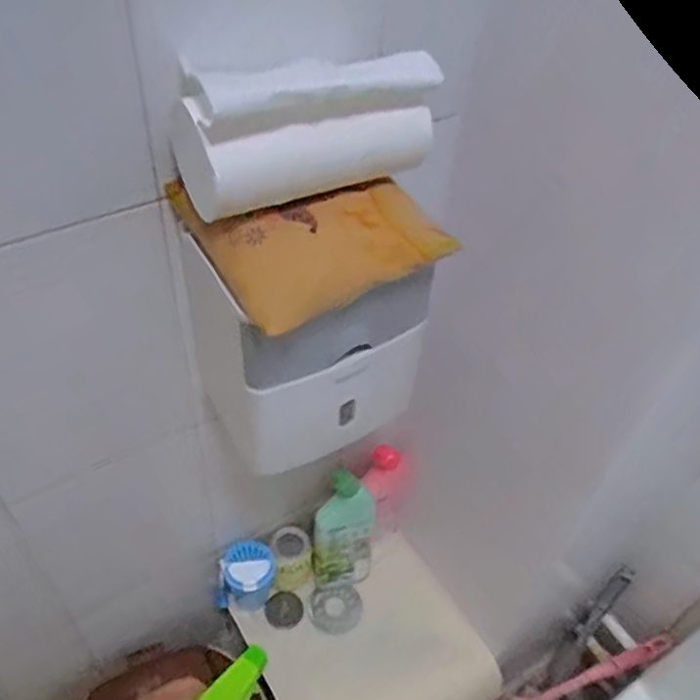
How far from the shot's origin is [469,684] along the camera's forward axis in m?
1.014

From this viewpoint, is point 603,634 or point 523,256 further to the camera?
point 603,634

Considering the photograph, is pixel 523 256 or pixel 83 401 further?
pixel 523 256

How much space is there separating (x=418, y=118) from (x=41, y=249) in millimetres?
305

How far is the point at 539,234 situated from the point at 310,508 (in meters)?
0.504

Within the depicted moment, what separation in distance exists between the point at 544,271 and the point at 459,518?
0.387 metres

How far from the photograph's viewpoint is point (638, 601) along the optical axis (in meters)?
1.097

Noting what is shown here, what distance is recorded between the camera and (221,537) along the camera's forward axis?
963 millimetres

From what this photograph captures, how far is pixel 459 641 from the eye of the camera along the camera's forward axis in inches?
40.81

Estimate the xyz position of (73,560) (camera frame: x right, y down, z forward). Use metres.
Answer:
(-0.319, 0.244, 0.819)

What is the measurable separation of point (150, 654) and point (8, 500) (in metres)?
0.456

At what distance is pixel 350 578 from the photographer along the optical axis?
1053mm

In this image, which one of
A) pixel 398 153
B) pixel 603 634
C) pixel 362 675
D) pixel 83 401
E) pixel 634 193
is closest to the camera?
pixel 398 153

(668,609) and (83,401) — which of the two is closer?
(83,401)

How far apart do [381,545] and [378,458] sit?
0.171m

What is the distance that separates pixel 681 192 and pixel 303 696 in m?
0.846

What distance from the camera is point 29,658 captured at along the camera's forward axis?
915 mm

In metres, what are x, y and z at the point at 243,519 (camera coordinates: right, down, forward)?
(-0.144, 0.230, 0.962)

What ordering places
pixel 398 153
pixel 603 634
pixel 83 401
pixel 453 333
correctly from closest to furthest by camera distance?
pixel 398 153
pixel 83 401
pixel 453 333
pixel 603 634

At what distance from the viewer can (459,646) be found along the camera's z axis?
1034 millimetres

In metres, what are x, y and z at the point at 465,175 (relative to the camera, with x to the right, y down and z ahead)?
(0.128, -0.192, 0.781)

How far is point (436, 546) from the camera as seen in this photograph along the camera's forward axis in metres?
1.053

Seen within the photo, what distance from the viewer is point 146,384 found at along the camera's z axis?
0.667m
